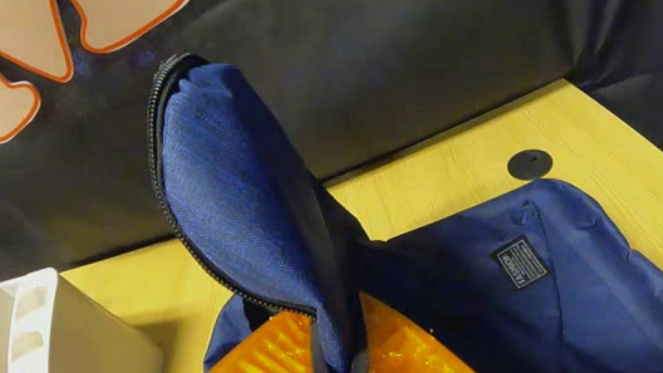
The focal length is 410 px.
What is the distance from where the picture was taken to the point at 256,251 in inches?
4.47

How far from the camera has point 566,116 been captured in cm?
45.2

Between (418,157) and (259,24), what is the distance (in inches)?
11.05

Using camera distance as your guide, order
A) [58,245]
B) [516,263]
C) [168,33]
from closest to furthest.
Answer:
[516,263] → [168,33] → [58,245]

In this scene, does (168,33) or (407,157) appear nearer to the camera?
(168,33)

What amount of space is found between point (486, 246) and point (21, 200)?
0.65 metres

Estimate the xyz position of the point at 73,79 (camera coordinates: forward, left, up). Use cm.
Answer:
(38.1, 30.2, 12.7)

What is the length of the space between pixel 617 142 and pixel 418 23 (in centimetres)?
28.6

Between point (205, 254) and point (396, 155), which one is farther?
point (396, 155)

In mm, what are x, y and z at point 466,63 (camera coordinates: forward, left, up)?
(451, -167, 168)

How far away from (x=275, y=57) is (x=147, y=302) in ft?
1.48

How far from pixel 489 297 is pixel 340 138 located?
0.979 ft

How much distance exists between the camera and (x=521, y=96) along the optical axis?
51.3 cm

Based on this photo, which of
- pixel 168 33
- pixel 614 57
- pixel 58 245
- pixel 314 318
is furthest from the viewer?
pixel 58 245

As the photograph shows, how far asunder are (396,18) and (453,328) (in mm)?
353

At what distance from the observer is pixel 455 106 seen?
49.7cm

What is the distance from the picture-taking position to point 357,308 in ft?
0.44

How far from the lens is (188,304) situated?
52.9 centimetres

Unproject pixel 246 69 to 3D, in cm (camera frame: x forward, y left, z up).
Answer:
(41.8, 9.5, 14.4)

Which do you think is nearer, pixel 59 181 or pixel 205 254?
pixel 205 254

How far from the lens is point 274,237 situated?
0.11 meters

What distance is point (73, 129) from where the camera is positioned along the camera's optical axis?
1.408 ft

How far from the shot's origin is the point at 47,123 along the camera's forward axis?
0.41 m
